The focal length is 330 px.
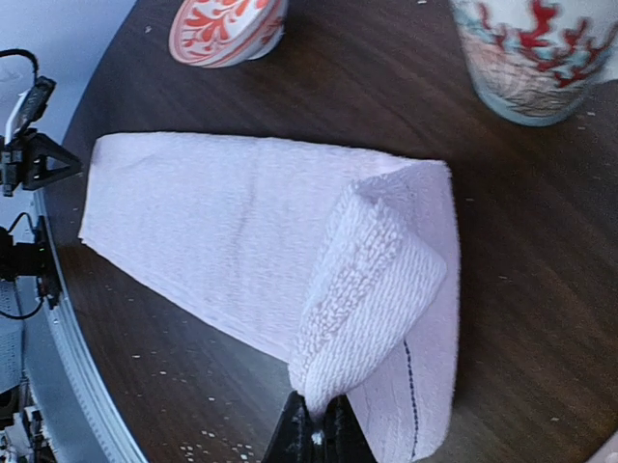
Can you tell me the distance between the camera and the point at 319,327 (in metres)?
0.09

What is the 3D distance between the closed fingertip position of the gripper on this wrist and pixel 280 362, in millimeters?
145

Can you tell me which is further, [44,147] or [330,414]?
[44,147]

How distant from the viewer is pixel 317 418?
3.13 inches

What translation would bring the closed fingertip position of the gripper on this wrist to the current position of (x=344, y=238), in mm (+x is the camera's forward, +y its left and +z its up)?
(-4, -6, 52)

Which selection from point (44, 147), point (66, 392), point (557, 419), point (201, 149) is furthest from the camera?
point (66, 392)

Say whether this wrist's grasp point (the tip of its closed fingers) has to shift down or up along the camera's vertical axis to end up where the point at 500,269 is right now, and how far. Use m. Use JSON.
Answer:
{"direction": "up", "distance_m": 0.032}

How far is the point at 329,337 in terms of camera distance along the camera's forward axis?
0.282 feet

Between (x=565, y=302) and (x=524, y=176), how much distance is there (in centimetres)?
7.7

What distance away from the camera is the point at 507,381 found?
0.16 m

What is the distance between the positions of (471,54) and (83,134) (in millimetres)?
555

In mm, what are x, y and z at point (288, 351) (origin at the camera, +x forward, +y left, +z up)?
(224, 18, -88)

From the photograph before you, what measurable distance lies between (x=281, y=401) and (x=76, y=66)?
0.64 metres

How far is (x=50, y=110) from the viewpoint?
1.538 ft

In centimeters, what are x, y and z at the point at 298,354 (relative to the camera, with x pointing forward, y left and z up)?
(8.9, 0.4, -3.6)

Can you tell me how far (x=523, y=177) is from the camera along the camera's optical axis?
162 mm

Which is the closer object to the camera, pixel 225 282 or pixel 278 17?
pixel 278 17

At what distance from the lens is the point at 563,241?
14.9 cm

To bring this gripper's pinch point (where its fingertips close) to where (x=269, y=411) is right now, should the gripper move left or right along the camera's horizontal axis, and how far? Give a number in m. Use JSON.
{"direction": "left", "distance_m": 0.036}

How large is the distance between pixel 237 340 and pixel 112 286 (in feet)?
0.69

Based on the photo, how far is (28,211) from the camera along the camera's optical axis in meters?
0.58

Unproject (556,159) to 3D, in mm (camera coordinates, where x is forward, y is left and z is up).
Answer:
(153, -142, 41)

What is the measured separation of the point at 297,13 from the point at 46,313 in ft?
2.18

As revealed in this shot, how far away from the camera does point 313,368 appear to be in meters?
0.09

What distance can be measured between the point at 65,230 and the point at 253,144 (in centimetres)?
42.2

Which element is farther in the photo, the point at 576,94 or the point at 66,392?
the point at 66,392

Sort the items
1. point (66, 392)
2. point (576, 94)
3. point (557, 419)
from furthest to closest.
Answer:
point (66, 392), point (557, 419), point (576, 94)
